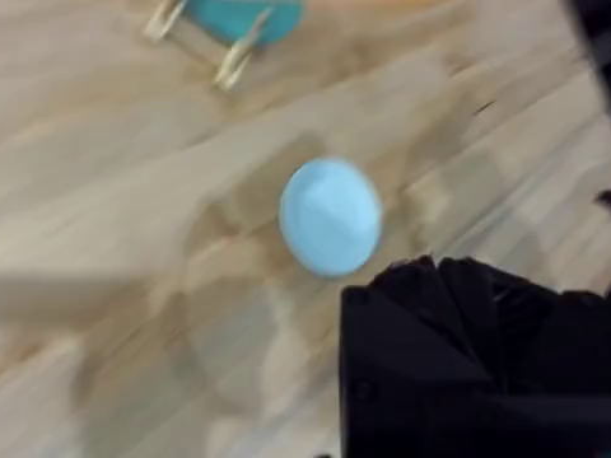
Please tell me whether the surface at [8, 194] or the plate at pixel [330, 218] is farther from the camera.
=> The plate at pixel [330, 218].
Who's farther from the camera here, the surface at [126, 28] or the surface at [297, 47]?
=> The surface at [297, 47].
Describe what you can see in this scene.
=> The photo is a blurry, tilted view of a surface with a pale wood-plank look. A small light-blue or white round object sits near the middle, with soft shadows around it. A dark black shape fills the lower right, and part of something teal with two pale prongs shows at the top.
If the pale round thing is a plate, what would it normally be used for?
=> Holding or serving food.
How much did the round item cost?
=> The photo can't show that.
Is the surface at [531, 223] more distant from the camera than 1 metre?
=> No.
